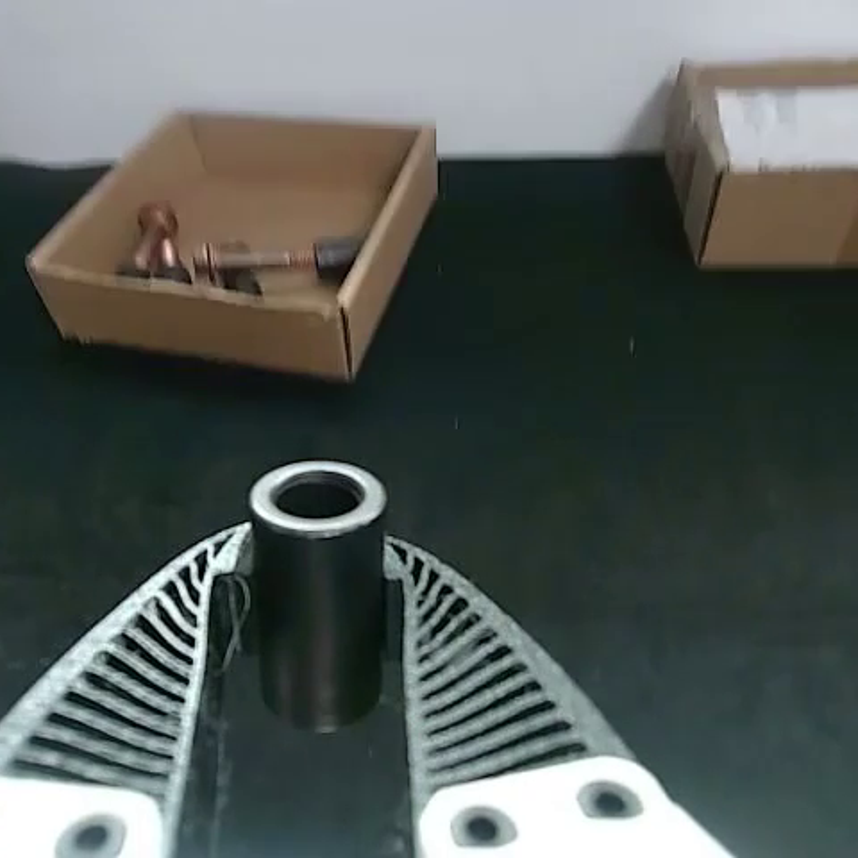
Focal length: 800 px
1. Measure the dark sleeve for me, longest side. [millimeters]
42mm
2. Tell me how far into the scene the dark sleeve sits, measured from the camera. [millimeters]
114mm
3. How about the dark sleeve, does it exceed 9mm across?
yep
